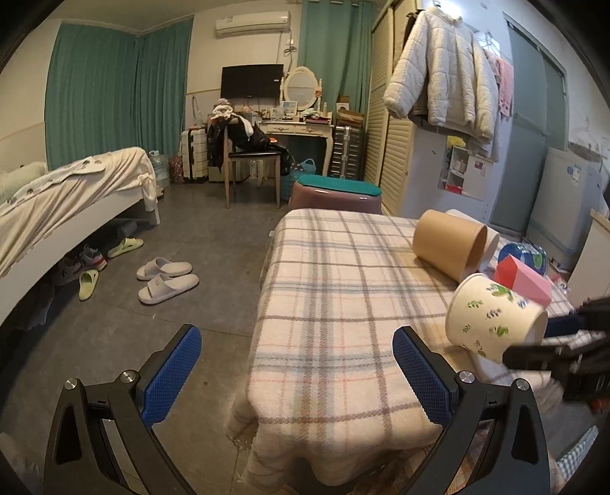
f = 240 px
(1) Say the depth of the point at x=464, y=357. Measure in feet. Number only.
Solution: 0.5
(2) How far apart, point to point, are the point at x=340, y=376 and the point at x=387, y=190? Measure in feet. Number only.
Solution: 6.1
(3) How far away from the viewer does the point at x=340, y=376 sit? Measure in feet. Number only.
Solution: 0.5
